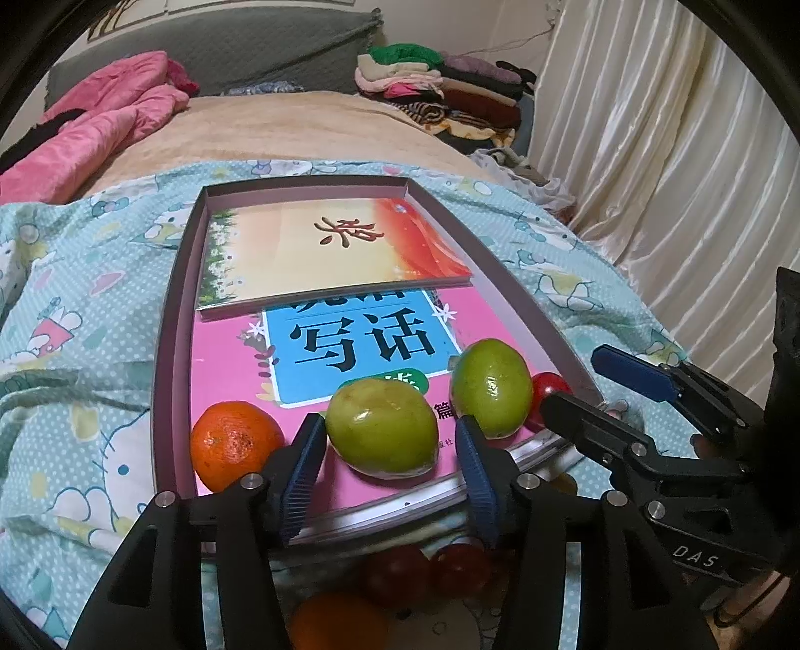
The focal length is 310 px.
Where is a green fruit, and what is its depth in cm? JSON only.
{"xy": [383, 425], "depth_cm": 10.1}
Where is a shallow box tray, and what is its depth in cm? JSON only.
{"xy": [173, 325], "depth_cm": 13.8}
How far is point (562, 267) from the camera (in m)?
0.310
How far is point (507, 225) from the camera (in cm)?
36.3
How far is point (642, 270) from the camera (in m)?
1.044
